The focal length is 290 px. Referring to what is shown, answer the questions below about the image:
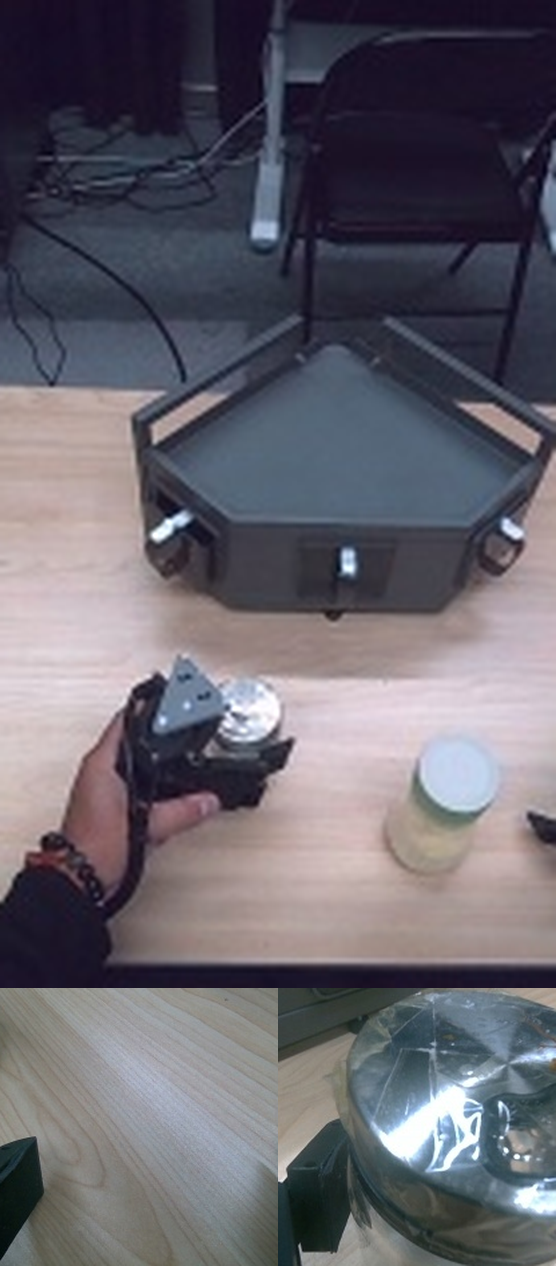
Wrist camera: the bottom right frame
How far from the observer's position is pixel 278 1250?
0.057 m

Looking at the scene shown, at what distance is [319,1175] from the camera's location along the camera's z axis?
0.077 m

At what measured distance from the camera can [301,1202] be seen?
78 millimetres

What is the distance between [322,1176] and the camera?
7.7 cm
